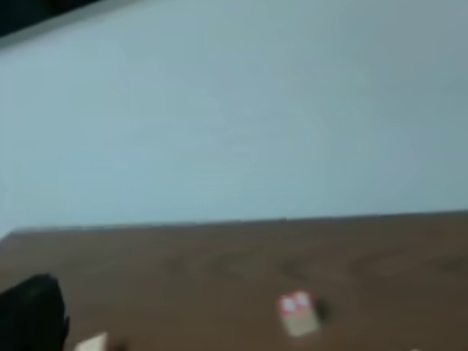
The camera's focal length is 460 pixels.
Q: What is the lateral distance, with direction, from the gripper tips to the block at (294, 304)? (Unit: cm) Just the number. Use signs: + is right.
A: 1.0
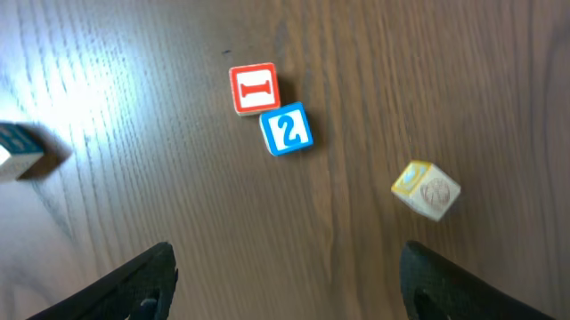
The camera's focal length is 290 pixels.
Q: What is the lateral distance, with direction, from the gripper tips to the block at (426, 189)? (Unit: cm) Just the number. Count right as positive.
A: 10.3
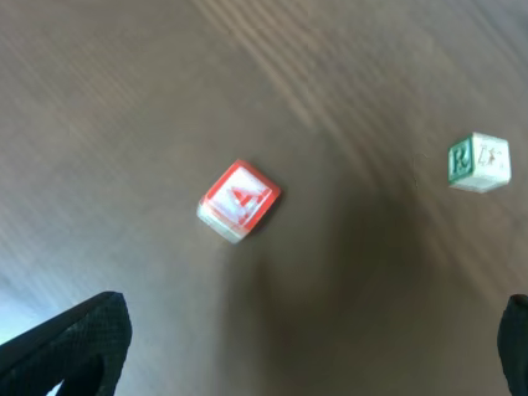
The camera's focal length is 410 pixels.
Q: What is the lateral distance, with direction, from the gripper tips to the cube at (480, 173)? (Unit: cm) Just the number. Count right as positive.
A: 11.6
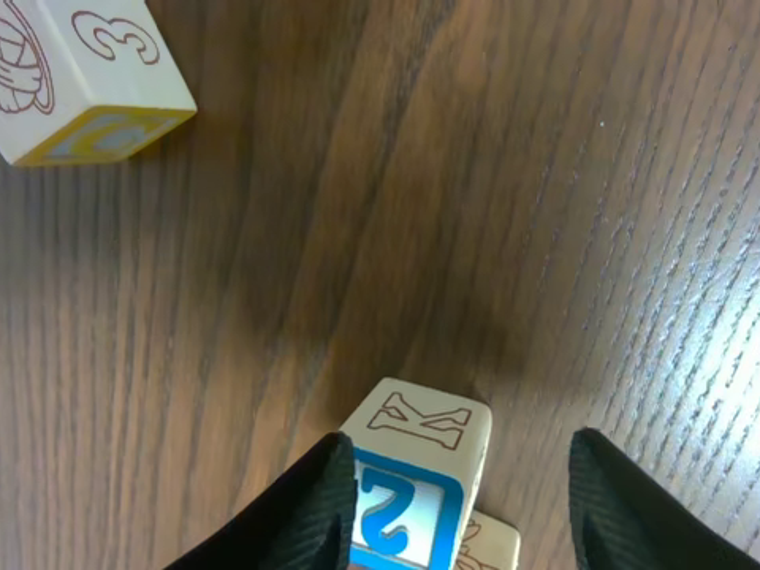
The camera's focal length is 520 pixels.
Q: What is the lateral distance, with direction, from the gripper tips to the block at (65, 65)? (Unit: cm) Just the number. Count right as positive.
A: -7.5
